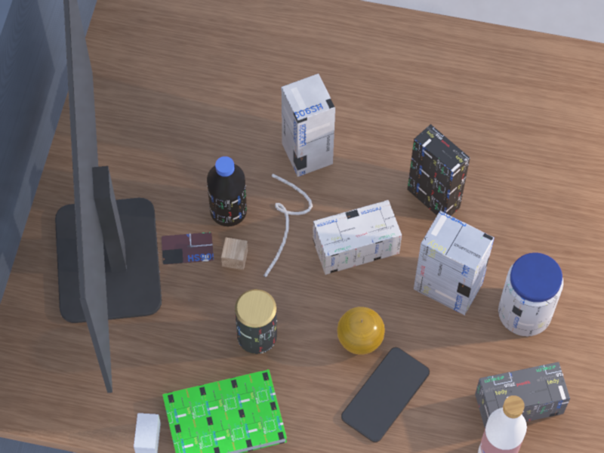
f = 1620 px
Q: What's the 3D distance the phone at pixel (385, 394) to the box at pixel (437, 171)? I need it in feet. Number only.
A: 1.2
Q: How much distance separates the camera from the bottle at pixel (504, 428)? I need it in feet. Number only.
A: 8.0
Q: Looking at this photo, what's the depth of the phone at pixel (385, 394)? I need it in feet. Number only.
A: 8.6
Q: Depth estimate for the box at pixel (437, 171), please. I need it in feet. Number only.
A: 8.7
